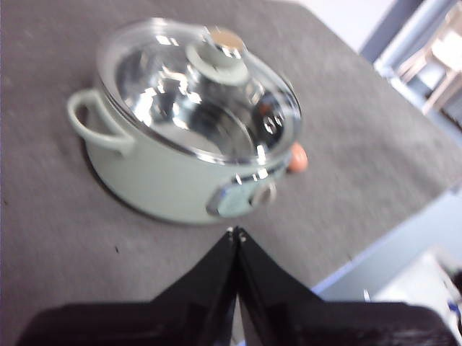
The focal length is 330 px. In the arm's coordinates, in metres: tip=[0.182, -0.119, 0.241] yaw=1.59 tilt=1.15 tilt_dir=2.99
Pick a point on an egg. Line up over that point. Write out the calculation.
Egg: at (297, 158)
Where the gripper would land: below the image
Error right in the image: about 0.188 m
Error up in the image: about 0.319 m
Image right, in the arm's axes = (cos(yaw), sin(yaw)) = (cos(1.59), sin(1.59)) = (-0.019, 1.000)
Image up, in the arm's axes = (-sin(yaw), cos(yaw)) = (-1.000, -0.019)
Move = error right * image right + error up * image up = 0.188 * (-0.019, 1.000) + 0.319 * (-1.000, -0.019) = (-0.323, 0.182) m
Goal = tip + move = (0.182, -0.119) + (-0.323, 0.182) = (-0.141, 0.063) m
Length of the move = sqrt((-0.323)^2 + 0.182^2) = 0.371 m
Lined up before moving (within 0.02 m)? 0.371 >= 0.02, so no
